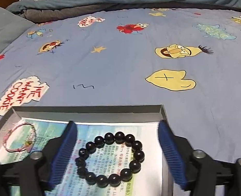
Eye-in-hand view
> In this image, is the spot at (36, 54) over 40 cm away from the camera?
yes
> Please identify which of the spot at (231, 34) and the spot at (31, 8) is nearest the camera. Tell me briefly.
The closer one is the spot at (231, 34).
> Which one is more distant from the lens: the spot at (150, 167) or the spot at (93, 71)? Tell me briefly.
The spot at (93, 71) is the farther one.
